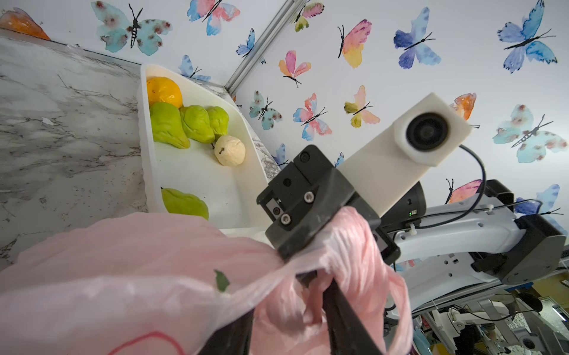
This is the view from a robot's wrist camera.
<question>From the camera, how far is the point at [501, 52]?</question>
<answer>51.1 cm</answer>
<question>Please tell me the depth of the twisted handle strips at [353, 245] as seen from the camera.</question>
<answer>8.4 cm</answer>
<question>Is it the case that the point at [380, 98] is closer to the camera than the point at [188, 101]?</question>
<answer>no</answer>
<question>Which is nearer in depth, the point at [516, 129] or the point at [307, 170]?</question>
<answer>the point at [307, 170]</answer>
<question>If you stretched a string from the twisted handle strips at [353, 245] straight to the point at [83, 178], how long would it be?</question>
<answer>35.6 cm</answer>
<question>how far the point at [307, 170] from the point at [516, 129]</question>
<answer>73.7 cm</answer>
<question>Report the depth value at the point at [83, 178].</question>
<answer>26.9 cm</answer>
